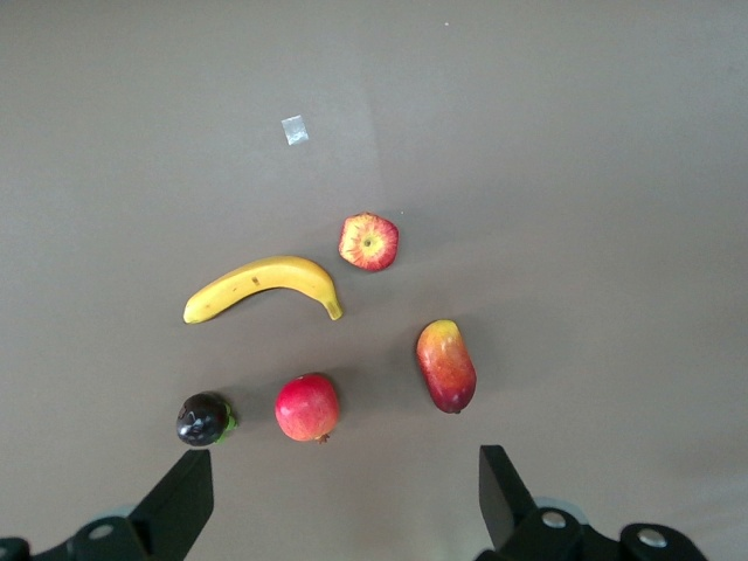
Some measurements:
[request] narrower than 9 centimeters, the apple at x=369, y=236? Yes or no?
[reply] yes
